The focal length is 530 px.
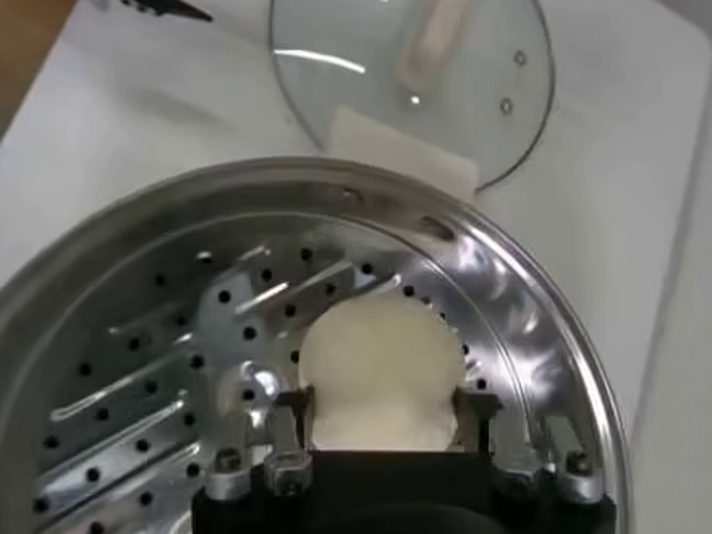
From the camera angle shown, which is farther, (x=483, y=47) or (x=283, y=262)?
(x=483, y=47)

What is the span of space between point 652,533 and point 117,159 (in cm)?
55.0

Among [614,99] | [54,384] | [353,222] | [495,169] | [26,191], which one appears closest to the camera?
[54,384]

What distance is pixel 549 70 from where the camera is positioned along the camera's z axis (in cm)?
54.3

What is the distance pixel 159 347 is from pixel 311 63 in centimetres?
30.5

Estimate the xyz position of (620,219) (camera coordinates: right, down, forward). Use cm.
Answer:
(27.3, -4.9, 54.3)

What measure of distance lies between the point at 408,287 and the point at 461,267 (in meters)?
0.03

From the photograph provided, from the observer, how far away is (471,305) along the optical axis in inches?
11.61

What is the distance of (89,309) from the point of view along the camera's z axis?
260 millimetres

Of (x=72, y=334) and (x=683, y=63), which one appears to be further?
(x=683, y=63)

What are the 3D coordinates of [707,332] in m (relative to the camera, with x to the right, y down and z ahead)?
(0.331, 0.062, 0.491)

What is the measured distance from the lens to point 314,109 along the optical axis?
0.47 meters

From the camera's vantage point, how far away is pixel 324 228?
0.979 feet

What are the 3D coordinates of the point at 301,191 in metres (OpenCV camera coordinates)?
(-0.026, -0.036, 0.258)

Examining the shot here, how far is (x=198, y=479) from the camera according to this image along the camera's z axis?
0.26 m

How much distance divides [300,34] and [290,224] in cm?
25.7

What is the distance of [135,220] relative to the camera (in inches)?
8.34

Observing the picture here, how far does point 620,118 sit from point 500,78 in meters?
0.15

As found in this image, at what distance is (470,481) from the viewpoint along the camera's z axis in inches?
5.92

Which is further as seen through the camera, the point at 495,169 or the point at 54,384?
the point at 495,169

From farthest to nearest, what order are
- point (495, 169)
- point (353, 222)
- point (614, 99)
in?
point (614, 99) > point (495, 169) > point (353, 222)

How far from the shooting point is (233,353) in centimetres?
27.9

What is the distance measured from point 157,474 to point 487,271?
0.19 m
